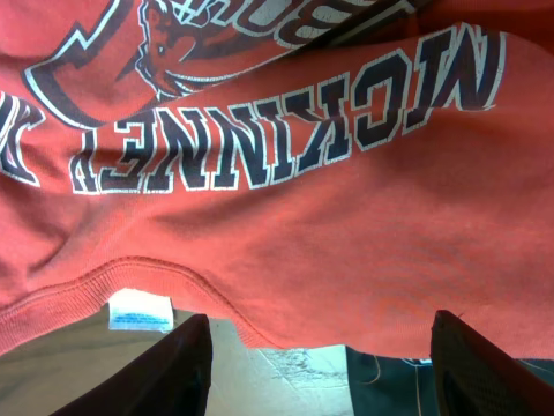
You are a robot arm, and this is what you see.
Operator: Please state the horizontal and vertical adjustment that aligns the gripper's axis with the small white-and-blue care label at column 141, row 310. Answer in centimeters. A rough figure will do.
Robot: It's 9 cm to the left and 6 cm down in the gripper's frame.
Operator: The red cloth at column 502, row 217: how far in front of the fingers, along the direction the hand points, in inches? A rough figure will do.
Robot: About 3 in, forward only.
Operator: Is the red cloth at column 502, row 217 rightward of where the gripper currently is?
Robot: yes
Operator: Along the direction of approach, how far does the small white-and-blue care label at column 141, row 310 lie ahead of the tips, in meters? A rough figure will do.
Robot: Looks like 0.08 m.
